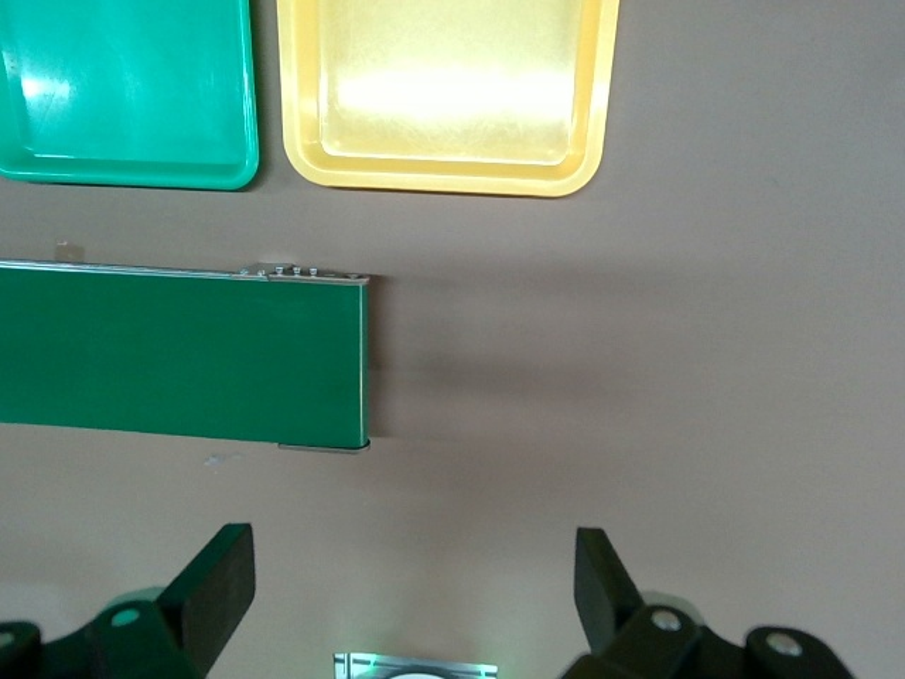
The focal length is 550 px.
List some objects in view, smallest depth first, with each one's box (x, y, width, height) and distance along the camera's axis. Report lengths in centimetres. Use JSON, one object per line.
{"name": "yellow plastic tray", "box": [279, 0, 340, 197], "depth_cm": 46.1}
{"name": "green plastic tray", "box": [0, 260, 368, 190], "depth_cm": 47.1}
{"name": "green plastic tray", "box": [0, 0, 259, 190], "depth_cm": 48.0}

